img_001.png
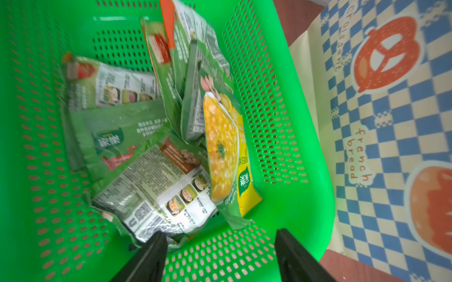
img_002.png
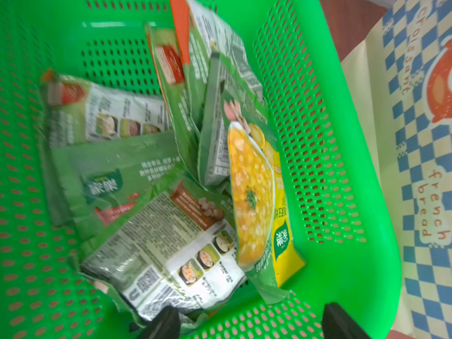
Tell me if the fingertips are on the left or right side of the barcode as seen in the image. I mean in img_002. right
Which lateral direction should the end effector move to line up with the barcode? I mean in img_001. left
